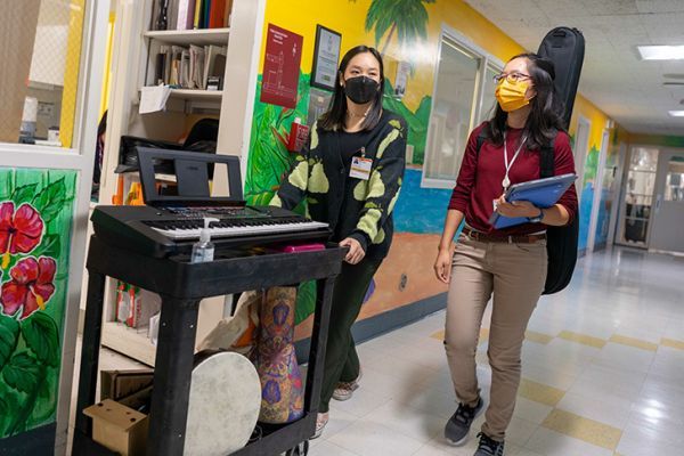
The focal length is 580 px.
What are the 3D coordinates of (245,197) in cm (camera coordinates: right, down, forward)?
(-45, -14, 271)

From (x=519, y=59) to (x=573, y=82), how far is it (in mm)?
311

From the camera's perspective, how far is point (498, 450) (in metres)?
2.31

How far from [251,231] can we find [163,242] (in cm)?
31

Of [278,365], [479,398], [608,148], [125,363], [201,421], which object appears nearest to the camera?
[201,421]

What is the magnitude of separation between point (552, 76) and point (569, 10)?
2974 mm

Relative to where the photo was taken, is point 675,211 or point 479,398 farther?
point 675,211

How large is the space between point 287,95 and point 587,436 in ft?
7.08

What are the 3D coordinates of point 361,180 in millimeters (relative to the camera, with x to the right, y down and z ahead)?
(80, -190, 2318)

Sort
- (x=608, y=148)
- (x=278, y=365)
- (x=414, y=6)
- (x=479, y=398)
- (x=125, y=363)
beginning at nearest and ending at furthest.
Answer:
1. (x=278, y=365)
2. (x=479, y=398)
3. (x=125, y=363)
4. (x=414, y=6)
5. (x=608, y=148)

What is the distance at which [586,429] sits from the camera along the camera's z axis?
9.11ft

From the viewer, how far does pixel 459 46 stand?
15.2 feet

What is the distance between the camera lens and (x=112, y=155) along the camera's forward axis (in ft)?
10.5

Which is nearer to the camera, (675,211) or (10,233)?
(10,233)

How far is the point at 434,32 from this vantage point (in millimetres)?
4129

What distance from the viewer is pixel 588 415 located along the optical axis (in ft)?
9.68

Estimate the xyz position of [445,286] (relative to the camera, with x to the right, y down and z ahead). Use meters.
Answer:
(0.91, 0.52, 5.09)

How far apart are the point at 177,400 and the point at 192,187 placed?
69 cm

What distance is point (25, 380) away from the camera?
71.1 inches

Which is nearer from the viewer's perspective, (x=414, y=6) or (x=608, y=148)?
(x=414, y=6)

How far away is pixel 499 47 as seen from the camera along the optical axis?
541cm

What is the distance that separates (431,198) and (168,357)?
3343 mm

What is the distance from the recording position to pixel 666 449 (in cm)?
263
